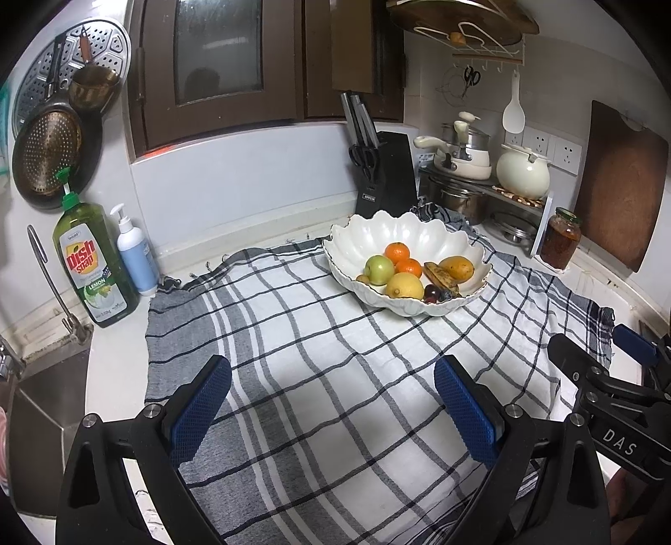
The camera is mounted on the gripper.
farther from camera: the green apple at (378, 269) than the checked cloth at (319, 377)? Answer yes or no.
Yes
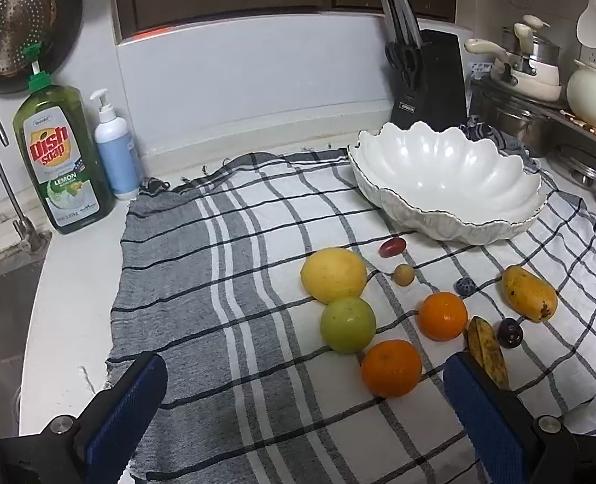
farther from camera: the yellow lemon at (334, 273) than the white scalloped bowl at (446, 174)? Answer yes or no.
No
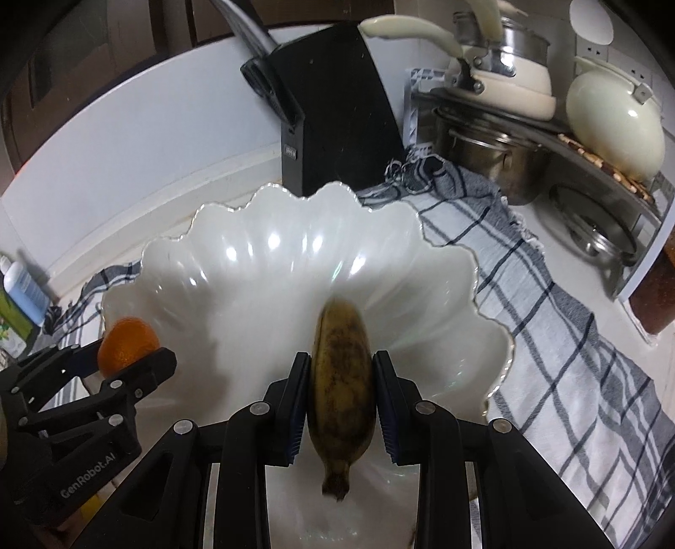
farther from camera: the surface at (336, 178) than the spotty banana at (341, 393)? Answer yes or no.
Yes
